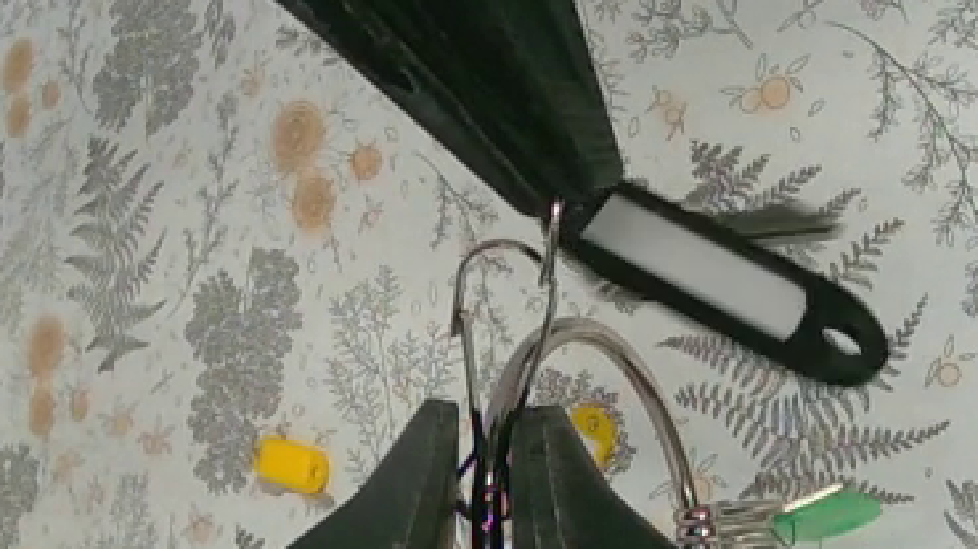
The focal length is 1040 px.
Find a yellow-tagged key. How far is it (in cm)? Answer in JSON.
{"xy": [290, 465], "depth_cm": 50.4}
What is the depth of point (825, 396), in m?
0.369
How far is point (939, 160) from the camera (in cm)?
35.9
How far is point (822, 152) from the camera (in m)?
0.383
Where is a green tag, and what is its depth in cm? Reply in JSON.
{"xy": [849, 507], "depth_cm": 35.8}
